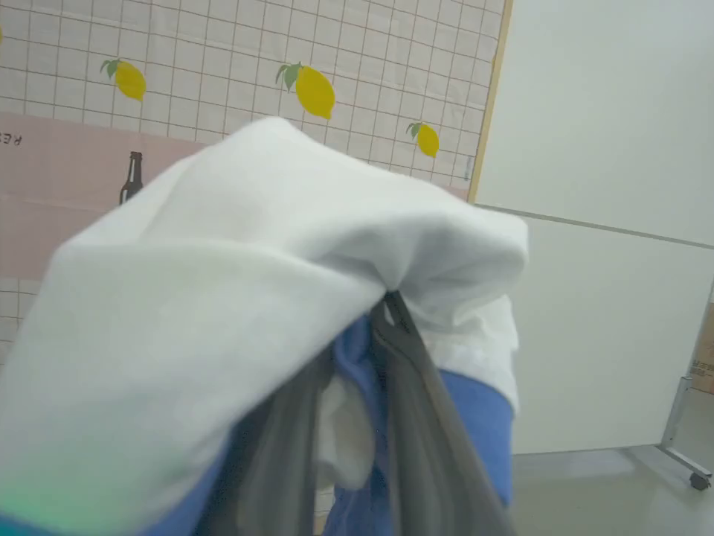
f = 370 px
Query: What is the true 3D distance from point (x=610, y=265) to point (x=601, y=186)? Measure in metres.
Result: 0.252 metres
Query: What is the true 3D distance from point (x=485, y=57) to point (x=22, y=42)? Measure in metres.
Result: 0.844 metres
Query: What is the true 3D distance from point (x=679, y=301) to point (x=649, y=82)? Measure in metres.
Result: 0.733 metres
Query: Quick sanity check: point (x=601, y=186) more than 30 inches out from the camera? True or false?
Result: True
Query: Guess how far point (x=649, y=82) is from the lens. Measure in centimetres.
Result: 108.5 centimetres
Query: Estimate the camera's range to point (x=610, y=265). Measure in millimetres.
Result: 1186 millimetres
